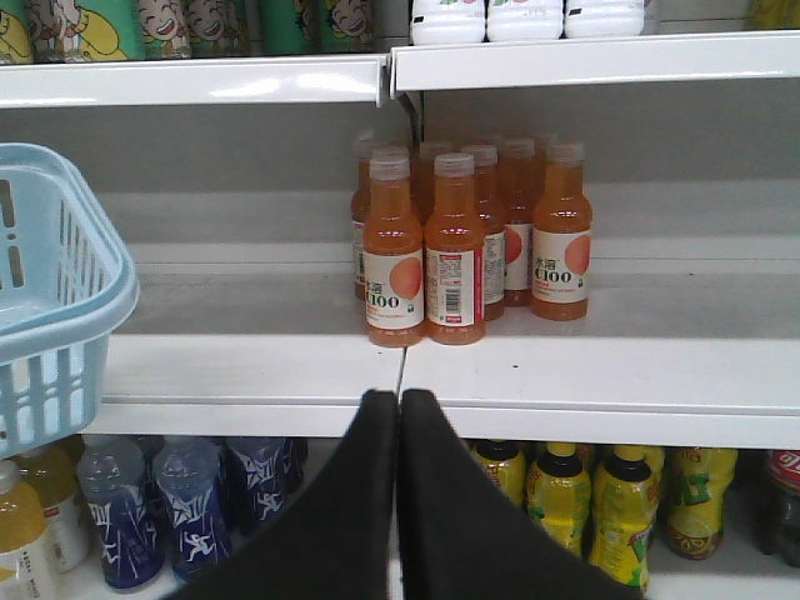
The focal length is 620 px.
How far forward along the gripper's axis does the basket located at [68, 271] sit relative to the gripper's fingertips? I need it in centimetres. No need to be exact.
35 cm or so.

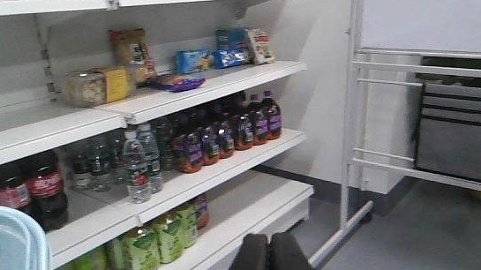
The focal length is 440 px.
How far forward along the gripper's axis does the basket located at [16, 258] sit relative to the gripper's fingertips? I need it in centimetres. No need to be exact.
19 cm or so.

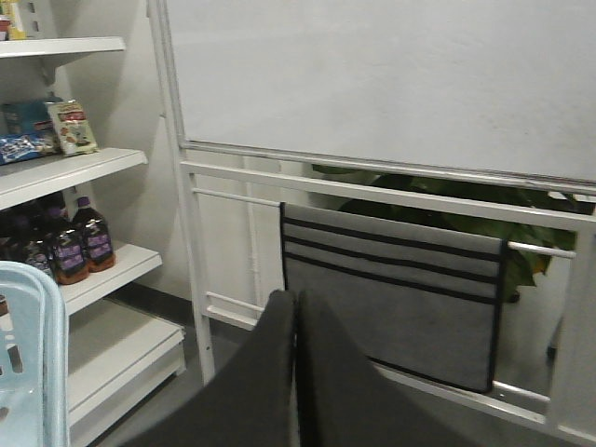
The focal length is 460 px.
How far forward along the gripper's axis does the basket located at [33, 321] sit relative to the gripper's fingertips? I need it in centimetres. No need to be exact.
20 cm or so.

